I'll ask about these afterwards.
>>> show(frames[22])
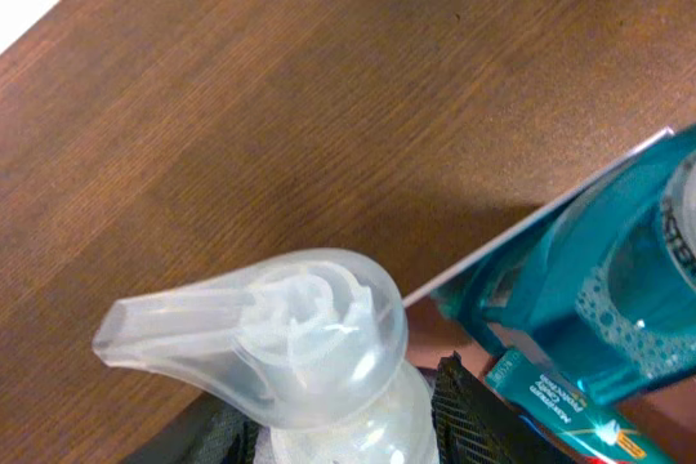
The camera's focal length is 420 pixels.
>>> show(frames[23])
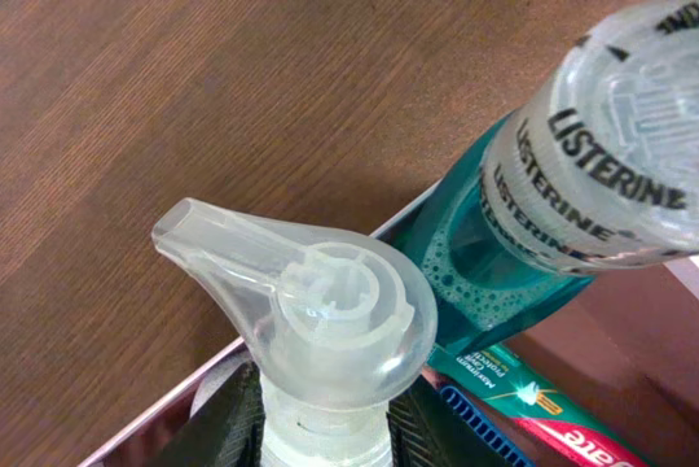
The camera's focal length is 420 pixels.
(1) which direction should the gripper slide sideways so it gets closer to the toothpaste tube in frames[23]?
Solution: right
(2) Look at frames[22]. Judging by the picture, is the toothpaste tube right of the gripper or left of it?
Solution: right
